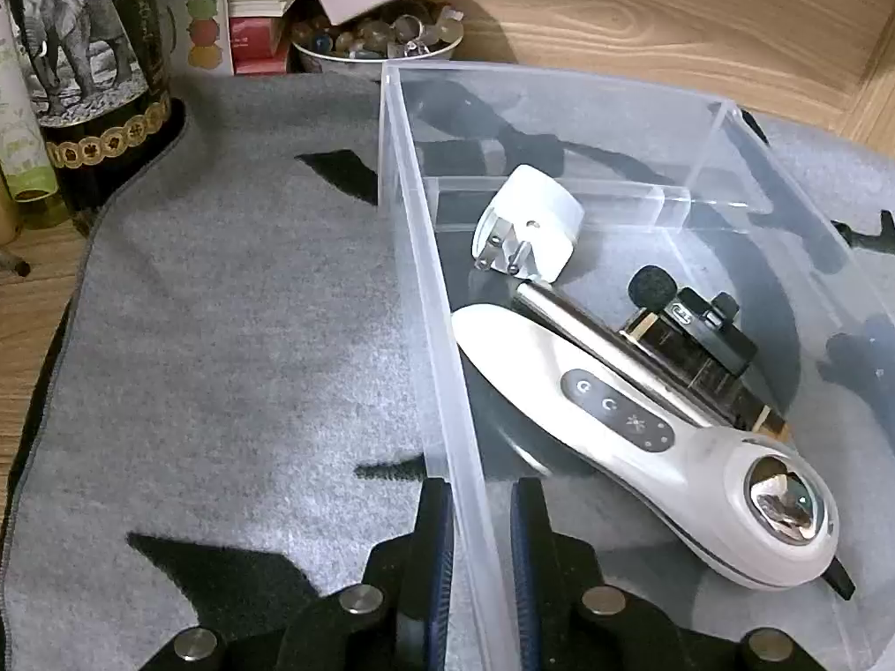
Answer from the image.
**For someone standing behind the camera and facing the same way, is the small black clip microphone at (x=696, y=337) to their left or right of the white plug adapter at (x=534, y=222)?**
right

**Is it accurate to tell a viewer of this photo that the small black clip microphone at (x=696, y=337) sits on the left side of the white plug adapter at (x=534, y=222)?**
no

**If the photo were a map with north at the top, would the small black clip microphone at (x=696, y=337) be north of the white plug adapter at (x=534, y=222)?**
no

**Suppose the image is mirrored top-to-bottom; is the white plug adapter at (x=534, y=222) then positioned lower in it than the small black clip microphone at (x=696, y=337)?**
yes

